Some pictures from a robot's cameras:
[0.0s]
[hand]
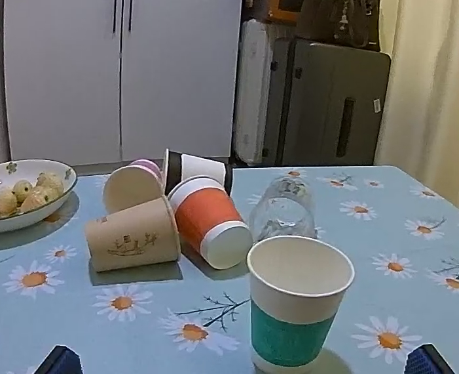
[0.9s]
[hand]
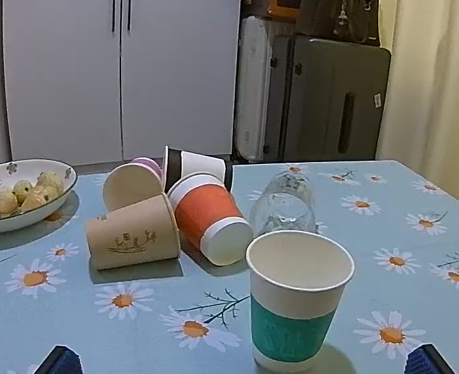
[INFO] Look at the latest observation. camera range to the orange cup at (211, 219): 40.6 centimeters
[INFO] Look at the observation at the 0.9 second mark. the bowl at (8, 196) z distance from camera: 47.9 centimeters
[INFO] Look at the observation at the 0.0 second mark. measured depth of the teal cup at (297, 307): 25.0 centimeters
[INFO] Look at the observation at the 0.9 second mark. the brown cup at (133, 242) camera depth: 38.3 centimeters
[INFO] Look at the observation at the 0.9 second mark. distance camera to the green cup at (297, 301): 24.8 centimeters
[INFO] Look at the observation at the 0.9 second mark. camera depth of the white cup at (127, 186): 48.2 centimeters
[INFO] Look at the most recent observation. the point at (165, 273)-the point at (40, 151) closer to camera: the point at (165, 273)
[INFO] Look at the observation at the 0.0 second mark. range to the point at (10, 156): 167.6 centimeters
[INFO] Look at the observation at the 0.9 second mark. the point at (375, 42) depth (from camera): 138.5 centimeters
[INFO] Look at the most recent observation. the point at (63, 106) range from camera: 162.2 centimeters
